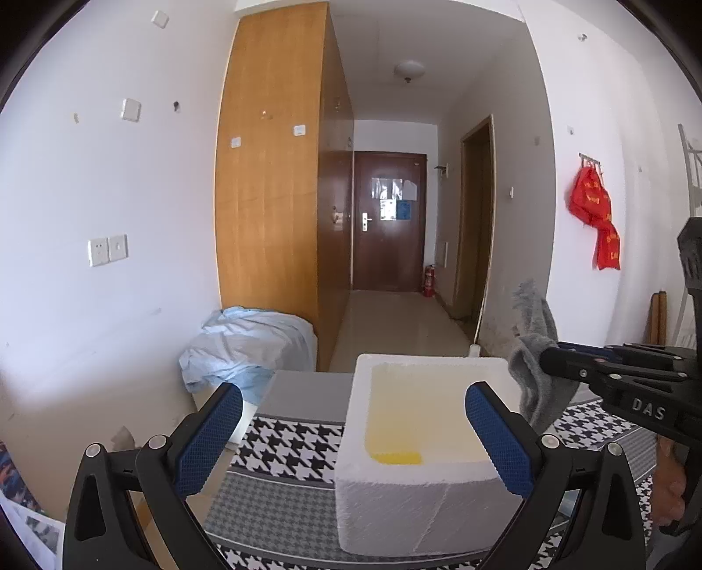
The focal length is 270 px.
[INFO] measured depth of the spot at pixel x=515, y=427: 0.07 m.
[INFO] the yellow sponge at pixel x=395, y=457 depth value: 0.30 m.
[INFO] the foam box at pixel x=395, y=504 range from camera: 0.14 m.
[INFO] more remote of the spot at pixel x=232, y=301 and the spot at pixel x=393, y=92: The spot at pixel x=393, y=92.
[INFO] the spot at pixel x=248, y=275 z-depth: 1.40 m.
